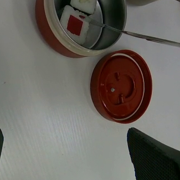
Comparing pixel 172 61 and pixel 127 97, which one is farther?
pixel 172 61

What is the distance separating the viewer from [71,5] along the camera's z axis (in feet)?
0.922

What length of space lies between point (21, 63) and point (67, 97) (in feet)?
0.263

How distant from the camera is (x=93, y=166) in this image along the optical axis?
0.337m

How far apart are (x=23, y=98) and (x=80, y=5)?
0.140 metres

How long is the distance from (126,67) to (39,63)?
0.150 m

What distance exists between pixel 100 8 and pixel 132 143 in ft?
0.812

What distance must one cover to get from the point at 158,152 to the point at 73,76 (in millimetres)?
227

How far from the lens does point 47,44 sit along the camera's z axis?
0.961 feet

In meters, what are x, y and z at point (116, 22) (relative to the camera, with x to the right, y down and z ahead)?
(0.036, -0.093, 0.314)

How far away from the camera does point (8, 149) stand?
25.9 centimetres

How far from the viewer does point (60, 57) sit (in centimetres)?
30.4

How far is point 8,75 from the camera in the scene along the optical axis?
0.858 feet

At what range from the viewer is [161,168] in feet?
0.326

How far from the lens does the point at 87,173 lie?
330 mm

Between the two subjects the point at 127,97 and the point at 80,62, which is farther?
the point at 127,97

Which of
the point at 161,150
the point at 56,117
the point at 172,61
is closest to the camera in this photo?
the point at 161,150

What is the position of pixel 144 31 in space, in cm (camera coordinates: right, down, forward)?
(9.5, -10.2, 40.2)

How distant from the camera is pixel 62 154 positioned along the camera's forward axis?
0.305 meters

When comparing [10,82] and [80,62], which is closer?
[10,82]

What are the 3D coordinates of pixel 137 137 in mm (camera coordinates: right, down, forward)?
(28, 29, 133)

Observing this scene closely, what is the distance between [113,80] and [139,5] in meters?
0.139

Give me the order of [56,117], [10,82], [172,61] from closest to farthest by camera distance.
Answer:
1. [10,82]
2. [56,117]
3. [172,61]
